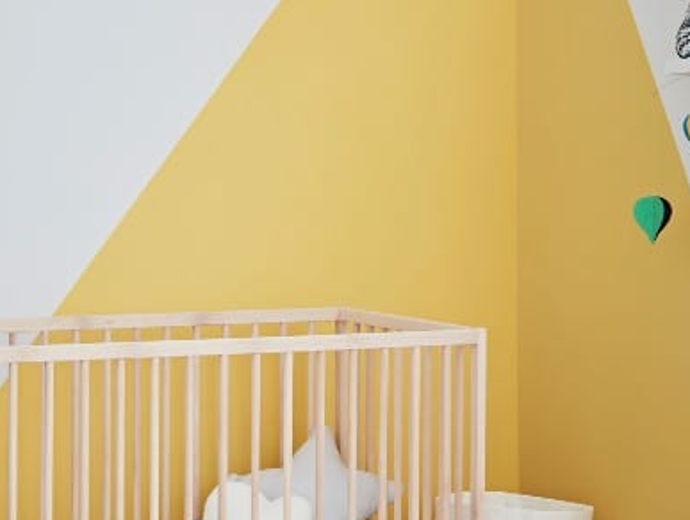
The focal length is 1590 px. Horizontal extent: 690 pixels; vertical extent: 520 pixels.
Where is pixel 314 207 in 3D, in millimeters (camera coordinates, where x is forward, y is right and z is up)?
(3933, -75, 130)

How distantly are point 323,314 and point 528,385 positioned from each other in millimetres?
636

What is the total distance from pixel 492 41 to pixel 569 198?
1.61ft

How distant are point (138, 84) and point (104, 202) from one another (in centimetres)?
29

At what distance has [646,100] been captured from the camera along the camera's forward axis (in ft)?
12.1

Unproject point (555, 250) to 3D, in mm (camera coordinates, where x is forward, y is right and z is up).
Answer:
(4008, 529, 24)

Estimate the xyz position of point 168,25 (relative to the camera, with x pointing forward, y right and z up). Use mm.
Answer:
(3733, -414, 550)

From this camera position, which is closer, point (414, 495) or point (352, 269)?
point (414, 495)

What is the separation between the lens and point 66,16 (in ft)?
11.9

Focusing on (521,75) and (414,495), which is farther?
(521,75)

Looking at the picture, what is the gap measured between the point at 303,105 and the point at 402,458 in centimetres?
90

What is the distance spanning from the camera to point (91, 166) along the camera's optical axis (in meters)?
3.65

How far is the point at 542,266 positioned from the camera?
13.3 feet

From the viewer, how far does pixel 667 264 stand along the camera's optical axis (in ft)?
11.8

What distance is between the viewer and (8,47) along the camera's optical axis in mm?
3556

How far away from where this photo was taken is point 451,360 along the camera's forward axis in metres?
3.61

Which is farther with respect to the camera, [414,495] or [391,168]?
[391,168]

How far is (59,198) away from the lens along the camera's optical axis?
142 inches

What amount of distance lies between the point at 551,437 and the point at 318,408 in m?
1.04

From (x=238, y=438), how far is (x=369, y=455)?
1.06ft

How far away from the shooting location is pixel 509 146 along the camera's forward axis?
4.16 meters
